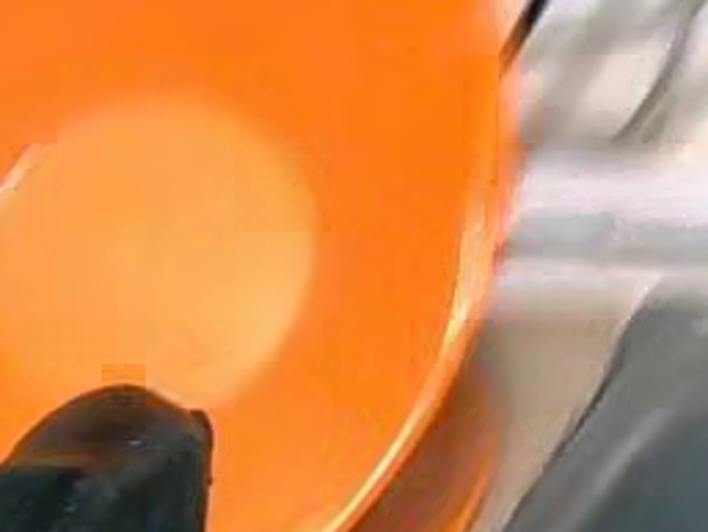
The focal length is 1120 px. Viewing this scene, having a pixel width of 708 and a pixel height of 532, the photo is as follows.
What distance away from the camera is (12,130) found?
0.954 ft

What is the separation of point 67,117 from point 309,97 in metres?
0.071

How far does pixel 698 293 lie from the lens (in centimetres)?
43.2

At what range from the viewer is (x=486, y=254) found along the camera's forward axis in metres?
0.202

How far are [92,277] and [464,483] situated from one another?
115mm

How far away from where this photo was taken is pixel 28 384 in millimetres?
271

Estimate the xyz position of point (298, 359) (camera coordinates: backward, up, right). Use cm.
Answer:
(-24.4, -2.1, -1.2)

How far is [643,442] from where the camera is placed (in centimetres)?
34.8

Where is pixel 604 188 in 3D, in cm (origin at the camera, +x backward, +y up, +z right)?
(-51.3, 3.7, 11.8)

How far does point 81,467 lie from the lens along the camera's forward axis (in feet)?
0.260

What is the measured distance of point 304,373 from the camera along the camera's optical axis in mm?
240

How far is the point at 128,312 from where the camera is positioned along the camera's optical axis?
0.887ft

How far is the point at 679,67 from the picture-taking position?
48.2 cm

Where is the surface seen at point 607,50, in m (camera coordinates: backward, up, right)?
(-0.494, 0.097, 0.114)

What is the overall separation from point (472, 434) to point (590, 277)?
5.89 inches
